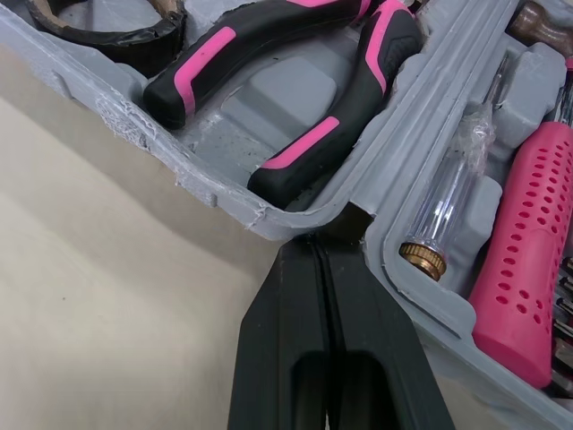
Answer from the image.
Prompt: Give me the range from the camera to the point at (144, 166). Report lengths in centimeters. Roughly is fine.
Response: 11 centimeters

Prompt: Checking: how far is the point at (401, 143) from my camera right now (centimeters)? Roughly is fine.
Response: 10 centimeters

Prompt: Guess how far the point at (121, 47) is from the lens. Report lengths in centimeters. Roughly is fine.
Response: 9 centimeters

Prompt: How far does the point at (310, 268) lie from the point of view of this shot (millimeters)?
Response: 74 millimeters

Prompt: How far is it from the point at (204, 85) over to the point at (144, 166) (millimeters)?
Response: 35 millimeters

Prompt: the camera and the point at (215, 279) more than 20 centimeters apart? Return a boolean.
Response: false

